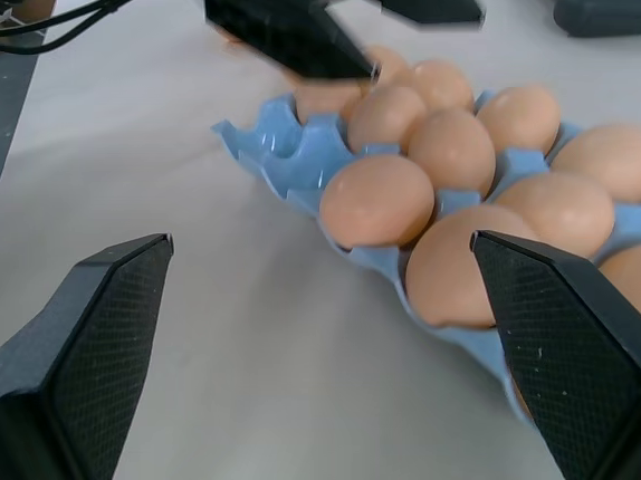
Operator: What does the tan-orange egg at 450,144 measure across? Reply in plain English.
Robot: Best guess: 0.039 m.
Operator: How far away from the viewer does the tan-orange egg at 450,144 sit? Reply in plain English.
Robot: Estimated at 0.202 m.
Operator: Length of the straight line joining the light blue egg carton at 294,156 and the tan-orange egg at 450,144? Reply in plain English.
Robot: Around 0.073 m, point to point.
